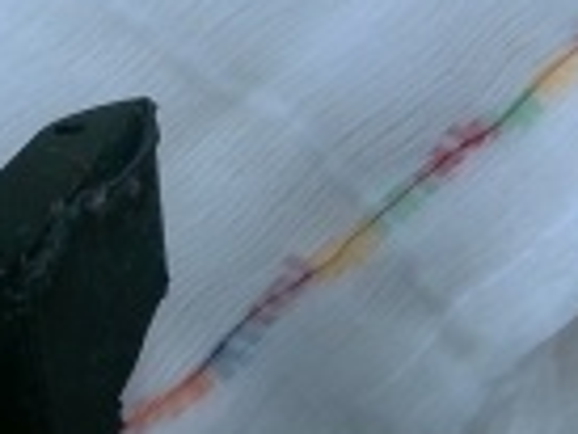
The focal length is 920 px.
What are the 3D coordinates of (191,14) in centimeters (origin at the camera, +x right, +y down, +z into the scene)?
(-1.3, -2.9, 13.2)

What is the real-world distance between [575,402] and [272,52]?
0.07m

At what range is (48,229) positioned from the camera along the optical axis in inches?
2.97

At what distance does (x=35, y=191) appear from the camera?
0.08 m

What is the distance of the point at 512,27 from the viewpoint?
0.389 feet

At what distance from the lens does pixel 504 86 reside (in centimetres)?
11.6

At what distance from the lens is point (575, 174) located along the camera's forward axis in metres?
0.11

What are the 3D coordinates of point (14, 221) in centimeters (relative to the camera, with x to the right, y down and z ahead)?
(-2.2, 0.0, 7.6)

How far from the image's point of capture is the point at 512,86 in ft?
0.38

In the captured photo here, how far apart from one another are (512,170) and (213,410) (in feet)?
0.17

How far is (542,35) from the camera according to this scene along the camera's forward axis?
0.388 ft

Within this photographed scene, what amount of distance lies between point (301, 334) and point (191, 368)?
0.053 ft

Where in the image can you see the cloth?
[335,187]

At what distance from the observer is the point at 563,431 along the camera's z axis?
13.3 centimetres
